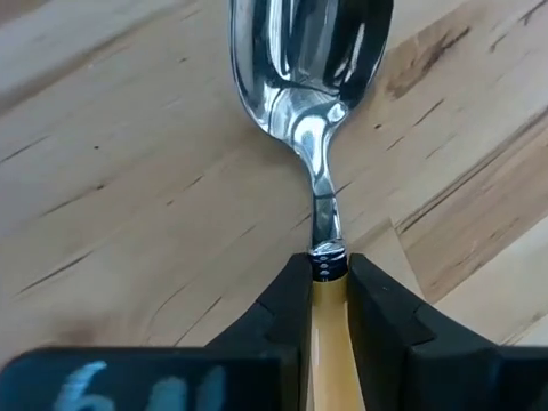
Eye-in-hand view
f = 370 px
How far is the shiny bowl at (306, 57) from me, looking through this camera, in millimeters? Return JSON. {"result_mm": 72}
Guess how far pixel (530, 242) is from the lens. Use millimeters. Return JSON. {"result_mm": 111}
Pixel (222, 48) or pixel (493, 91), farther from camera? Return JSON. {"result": "pixel (493, 91)"}
